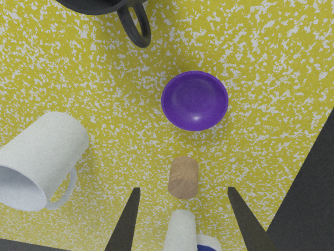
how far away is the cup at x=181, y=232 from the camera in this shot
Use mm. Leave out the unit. 367
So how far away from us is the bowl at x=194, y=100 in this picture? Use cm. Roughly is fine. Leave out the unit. 27
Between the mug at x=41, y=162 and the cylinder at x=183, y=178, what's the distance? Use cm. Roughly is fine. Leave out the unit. 18
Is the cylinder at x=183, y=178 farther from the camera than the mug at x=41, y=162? yes
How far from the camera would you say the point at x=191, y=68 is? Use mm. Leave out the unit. 256
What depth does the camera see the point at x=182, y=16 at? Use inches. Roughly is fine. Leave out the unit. 9
